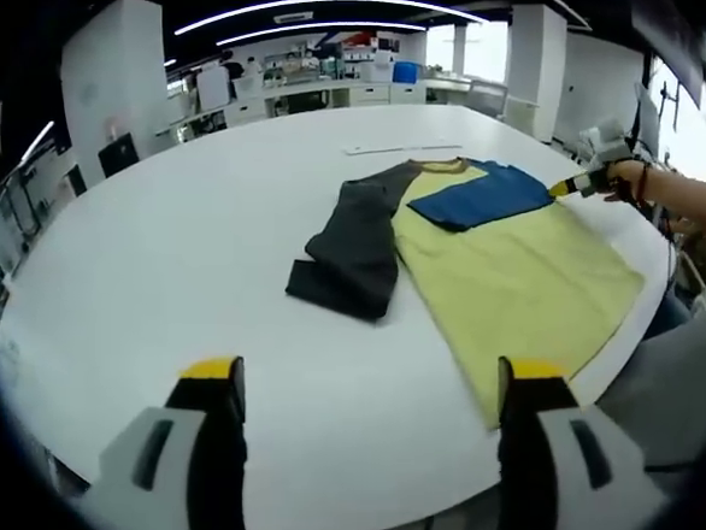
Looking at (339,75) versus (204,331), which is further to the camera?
(339,75)

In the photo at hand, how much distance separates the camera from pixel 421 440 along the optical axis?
14.7 cm

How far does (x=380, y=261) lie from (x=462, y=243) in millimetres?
114

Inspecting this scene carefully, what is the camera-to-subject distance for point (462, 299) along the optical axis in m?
0.233

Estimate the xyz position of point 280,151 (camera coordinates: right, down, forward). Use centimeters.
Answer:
(-18.6, -28.2, 57.4)

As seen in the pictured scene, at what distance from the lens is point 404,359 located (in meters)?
0.196

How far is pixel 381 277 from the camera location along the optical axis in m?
0.245

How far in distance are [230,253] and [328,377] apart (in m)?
0.208

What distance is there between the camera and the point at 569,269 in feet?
0.802

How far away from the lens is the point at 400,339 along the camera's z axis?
21.1 cm

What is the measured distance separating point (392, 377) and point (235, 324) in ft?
0.509

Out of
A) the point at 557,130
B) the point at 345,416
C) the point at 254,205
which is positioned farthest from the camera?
the point at 557,130

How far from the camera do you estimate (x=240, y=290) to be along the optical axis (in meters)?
0.260

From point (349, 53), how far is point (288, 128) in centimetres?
584.5

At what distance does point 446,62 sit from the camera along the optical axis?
4.522 metres

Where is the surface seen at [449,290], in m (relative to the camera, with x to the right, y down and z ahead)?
(0.097, 0.027, 0.242)

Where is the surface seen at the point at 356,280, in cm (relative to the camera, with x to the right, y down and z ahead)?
(0.3, 1.4, 24.2)

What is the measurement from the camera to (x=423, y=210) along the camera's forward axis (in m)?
0.338

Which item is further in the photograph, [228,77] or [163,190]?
[228,77]

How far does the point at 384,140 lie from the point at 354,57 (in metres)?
6.036

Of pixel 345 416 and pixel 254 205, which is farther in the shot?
pixel 254 205

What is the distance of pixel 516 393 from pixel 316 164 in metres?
0.506

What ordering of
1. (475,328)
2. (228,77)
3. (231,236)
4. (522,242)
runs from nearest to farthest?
(475,328), (522,242), (231,236), (228,77)
